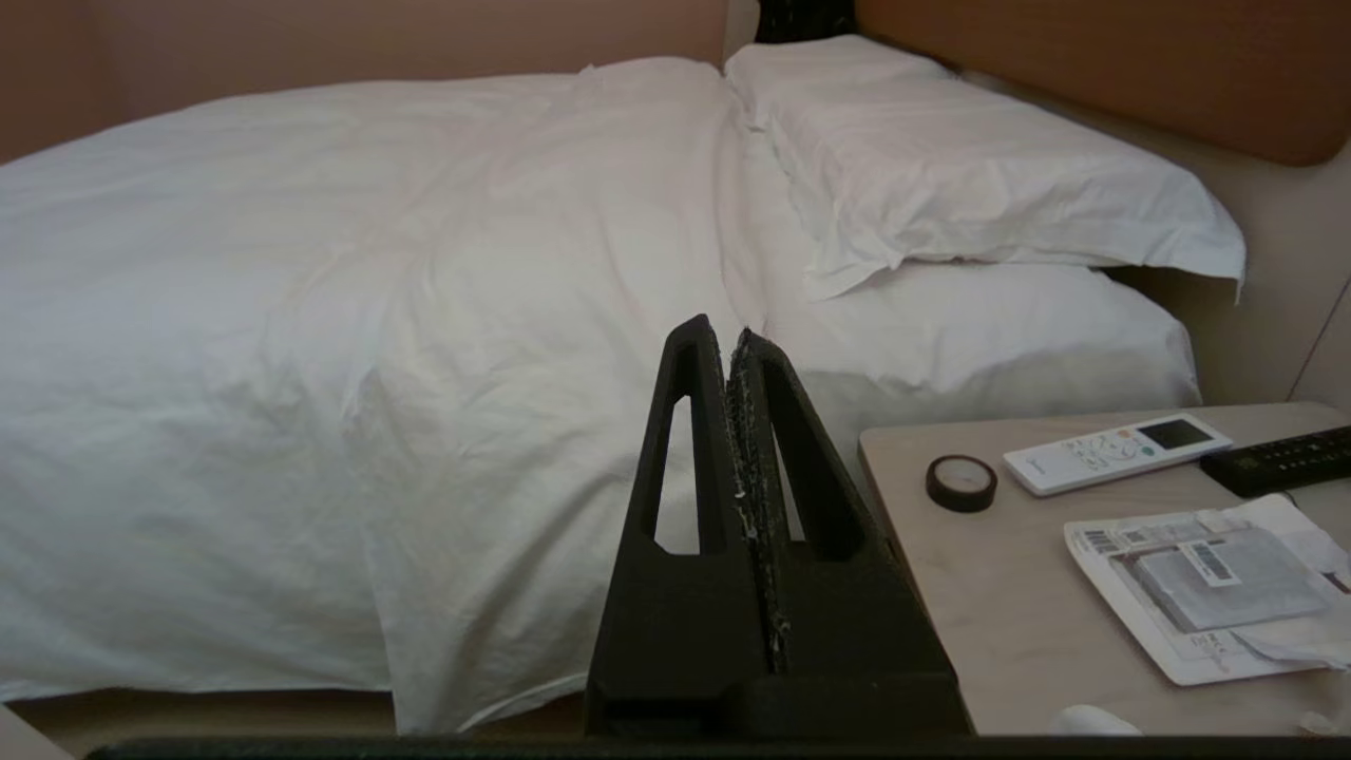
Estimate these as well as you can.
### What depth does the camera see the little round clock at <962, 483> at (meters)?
0.569 m.

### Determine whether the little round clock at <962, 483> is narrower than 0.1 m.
Yes.

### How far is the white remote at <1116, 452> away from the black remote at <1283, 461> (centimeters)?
12.7 cm.

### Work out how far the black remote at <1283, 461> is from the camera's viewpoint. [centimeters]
56.9 cm.

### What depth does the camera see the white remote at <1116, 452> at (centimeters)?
59.5 cm.

